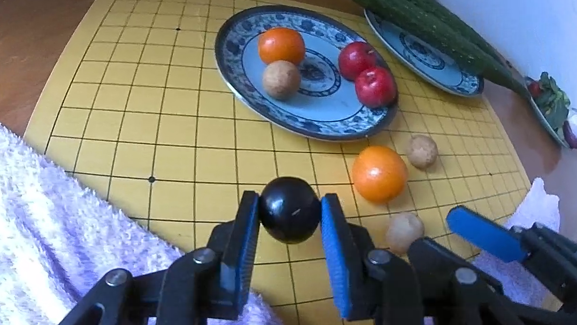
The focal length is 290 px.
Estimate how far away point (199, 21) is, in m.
0.233
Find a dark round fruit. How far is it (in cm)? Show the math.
Pixel: (289, 205)
Edge pixels: (289, 176), (289, 243)
Size in pixels = 243 − 176 = 67 px
True size ≈ 2.8 cm
Depth = focal length × true size ÷ size in pixels = 290 × 2.8 ÷ 67 = 12.1 cm
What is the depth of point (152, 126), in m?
0.161
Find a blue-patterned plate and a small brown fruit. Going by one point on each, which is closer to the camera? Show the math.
Blue-patterned plate: at (326, 109), depth ≈ 20.6 cm
Small brown fruit: at (281, 79), depth ≈ 18.1 cm
Depths: 18.1 < 20.6
Closer: small brown fruit
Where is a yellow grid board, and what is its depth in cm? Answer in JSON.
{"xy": [137, 103], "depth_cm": 16.7}
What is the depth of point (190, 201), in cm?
14.2
